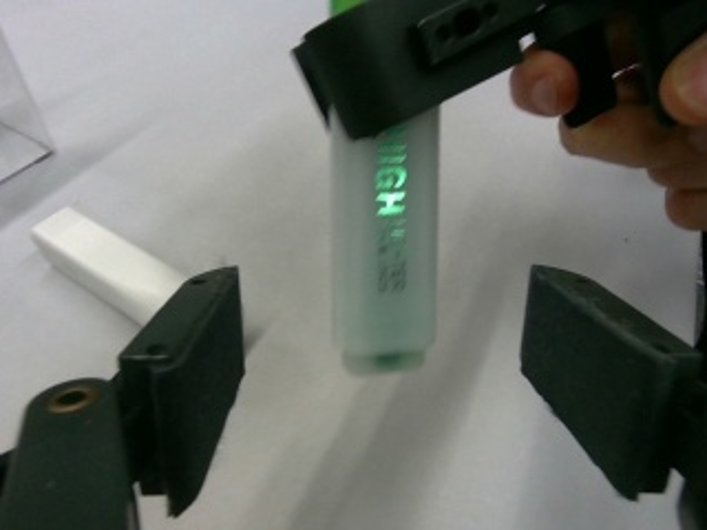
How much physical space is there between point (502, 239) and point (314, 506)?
14.3 centimetres

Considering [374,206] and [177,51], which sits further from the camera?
[177,51]

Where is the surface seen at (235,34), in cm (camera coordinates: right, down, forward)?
(-8.7, -16.9, 34.9)

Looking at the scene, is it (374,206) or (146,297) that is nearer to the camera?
(374,206)

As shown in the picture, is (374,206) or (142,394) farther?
(374,206)

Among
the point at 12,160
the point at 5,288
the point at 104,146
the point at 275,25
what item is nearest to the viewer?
the point at 5,288

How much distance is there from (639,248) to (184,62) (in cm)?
29.3

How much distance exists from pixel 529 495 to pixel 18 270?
0.210 metres

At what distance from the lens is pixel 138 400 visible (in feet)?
0.215

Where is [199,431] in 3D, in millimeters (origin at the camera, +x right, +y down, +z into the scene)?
(-23, 25, 73)

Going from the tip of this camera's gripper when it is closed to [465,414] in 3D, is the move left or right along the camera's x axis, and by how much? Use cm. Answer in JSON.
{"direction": "right", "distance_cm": 3.1}

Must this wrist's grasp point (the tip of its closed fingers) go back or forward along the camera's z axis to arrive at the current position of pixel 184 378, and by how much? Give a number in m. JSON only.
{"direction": "back", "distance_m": 0.047}

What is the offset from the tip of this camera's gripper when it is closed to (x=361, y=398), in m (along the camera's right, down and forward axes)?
(-0.005, 0.039, 0.054)

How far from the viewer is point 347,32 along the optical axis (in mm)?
89

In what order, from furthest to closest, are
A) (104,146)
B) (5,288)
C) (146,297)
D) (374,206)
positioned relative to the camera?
1. (104,146)
2. (5,288)
3. (146,297)
4. (374,206)

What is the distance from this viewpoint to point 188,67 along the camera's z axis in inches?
12.32

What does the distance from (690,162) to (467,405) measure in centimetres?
10.1

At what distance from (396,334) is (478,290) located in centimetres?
9.8

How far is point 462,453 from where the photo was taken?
157 millimetres

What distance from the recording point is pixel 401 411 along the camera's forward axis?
0.541ft

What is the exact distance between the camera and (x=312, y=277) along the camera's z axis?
20.2 cm

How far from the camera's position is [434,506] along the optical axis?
5.73 inches

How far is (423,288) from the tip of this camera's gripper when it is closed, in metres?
0.009

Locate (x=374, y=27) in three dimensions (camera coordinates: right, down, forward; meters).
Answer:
(0.004, -0.044, 0.089)

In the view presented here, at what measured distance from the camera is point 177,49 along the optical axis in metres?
0.329

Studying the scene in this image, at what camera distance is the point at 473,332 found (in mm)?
189

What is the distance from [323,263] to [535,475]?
11.2cm
